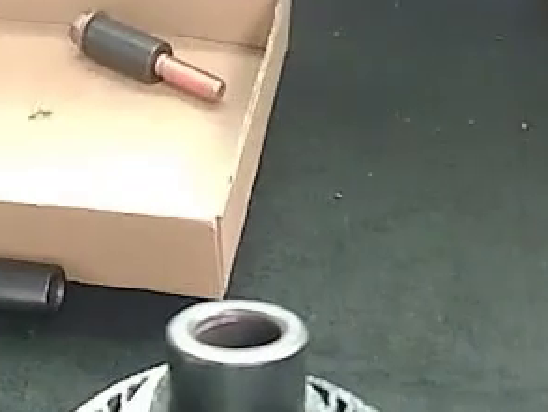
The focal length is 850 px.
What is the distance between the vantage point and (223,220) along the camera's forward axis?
0.278m

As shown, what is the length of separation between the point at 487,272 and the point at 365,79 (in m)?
0.118

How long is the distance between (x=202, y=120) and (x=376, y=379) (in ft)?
0.466

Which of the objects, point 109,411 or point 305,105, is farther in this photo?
point 305,105

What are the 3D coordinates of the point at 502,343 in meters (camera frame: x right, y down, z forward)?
(0.077, 0.047, 0.287)

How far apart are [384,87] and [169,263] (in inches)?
5.85

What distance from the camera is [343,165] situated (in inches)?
13.72

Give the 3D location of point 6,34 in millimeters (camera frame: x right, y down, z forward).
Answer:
(-125, -80, 402)

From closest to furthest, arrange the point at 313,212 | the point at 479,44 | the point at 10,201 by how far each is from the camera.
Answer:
the point at 10,201, the point at 313,212, the point at 479,44

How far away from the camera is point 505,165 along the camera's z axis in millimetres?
348

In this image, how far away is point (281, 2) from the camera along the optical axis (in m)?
0.360

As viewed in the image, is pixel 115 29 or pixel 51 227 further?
pixel 115 29

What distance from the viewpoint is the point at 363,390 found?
275 mm

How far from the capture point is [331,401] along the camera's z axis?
0.121 meters

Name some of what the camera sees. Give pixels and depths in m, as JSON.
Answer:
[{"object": "spare sleeve", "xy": [4, 279], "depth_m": 0.286}]

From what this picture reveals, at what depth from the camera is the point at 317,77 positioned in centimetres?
38.8

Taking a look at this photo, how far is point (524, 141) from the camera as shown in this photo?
0.358m

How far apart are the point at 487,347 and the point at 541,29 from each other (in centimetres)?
19.2
